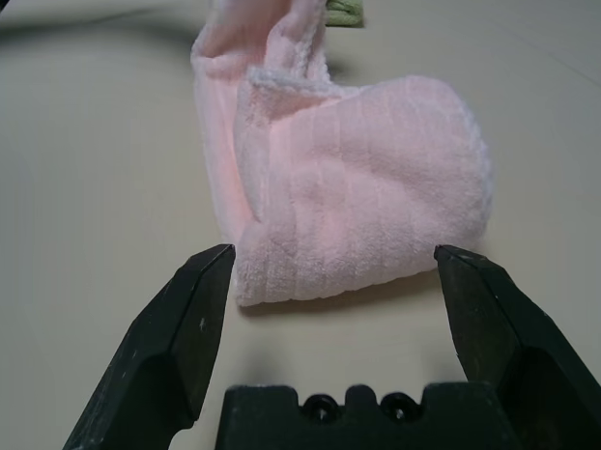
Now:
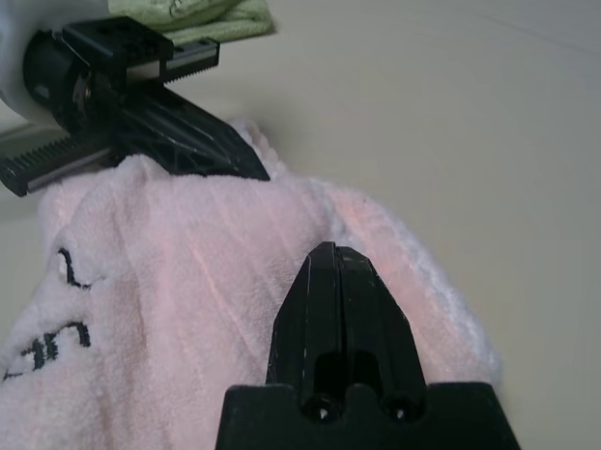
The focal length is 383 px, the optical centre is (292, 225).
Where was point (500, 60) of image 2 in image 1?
[541, 90]
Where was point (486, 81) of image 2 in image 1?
[524, 103]
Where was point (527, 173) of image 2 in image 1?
[532, 169]
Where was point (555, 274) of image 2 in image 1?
[528, 229]
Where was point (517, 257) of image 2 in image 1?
[505, 213]
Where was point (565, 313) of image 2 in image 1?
[527, 249]
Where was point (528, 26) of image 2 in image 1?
[576, 70]
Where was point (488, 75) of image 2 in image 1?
[527, 99]
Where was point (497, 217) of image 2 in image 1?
[499, 189]
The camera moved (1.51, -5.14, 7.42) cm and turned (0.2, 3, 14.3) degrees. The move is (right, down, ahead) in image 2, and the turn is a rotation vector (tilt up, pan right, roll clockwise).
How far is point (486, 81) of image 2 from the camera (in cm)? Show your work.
Same point in image 1: (524, 103)
Lens distortion: small
Without the rotation = (524, 103) rotated by (-0.2, -3, -14.3) degrees = (462, 58)
Shift in x = 462 - 486 = -24 px
Pixels from centre = 462 - 292 = 170 px
Depth = (focal length * move right - pixels from centre * move ahead) / shift = (383 * 1.51 - 170 * 7.42) / (-24) = (578.33 - 1261.4) / (-24) = -683.07 / (-24) = 28.5 cm
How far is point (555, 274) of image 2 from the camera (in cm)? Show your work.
Same point in image 1: (528, 229)
Lens distortion: small
Without the rotation = (528, 229) rotated by (-0.2, -3, -14.3) degrees = (495, 176)
Shift in y = 176 - 274 = -98 px
Pixels from centre = 176 - 225 = -49 px
Depth = (focal length * move down - pixels from centre * move ahead) / shift = (383 * (-5.14) - (-49) * 7.42) / (-98) = (-1968.62 - (-363.58)) / (-98) = -1605.04 / (-98) = 16.4 cm
